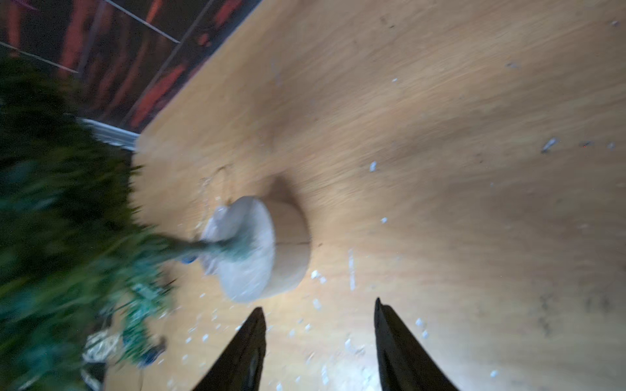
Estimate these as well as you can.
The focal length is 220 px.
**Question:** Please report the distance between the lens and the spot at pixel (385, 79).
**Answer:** The depth is 20.0cm.

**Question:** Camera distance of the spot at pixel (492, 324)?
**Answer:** Roughly 13.2cm from the viewpoint.

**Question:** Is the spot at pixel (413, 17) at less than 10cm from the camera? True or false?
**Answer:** False.

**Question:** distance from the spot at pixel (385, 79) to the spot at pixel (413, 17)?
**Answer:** approx 5.3cm

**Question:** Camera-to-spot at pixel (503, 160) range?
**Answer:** Approximately 14.1cm.

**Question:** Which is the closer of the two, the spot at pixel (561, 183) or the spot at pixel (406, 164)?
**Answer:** Pretty sure it's the spot at pixel (561, 183).

